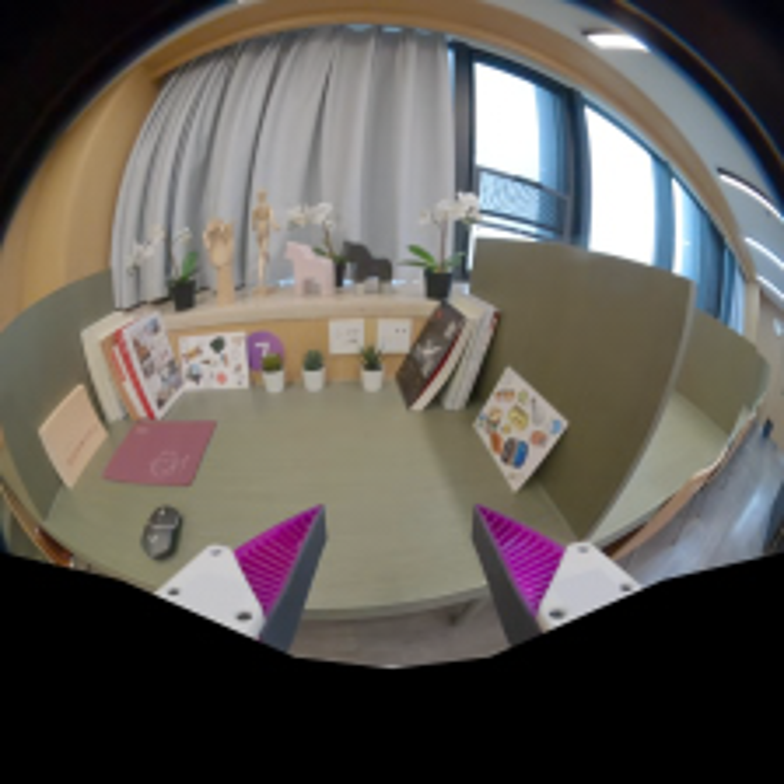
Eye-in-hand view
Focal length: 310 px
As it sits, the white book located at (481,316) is 23.7cm tall.
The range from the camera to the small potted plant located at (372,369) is 77.3cm.
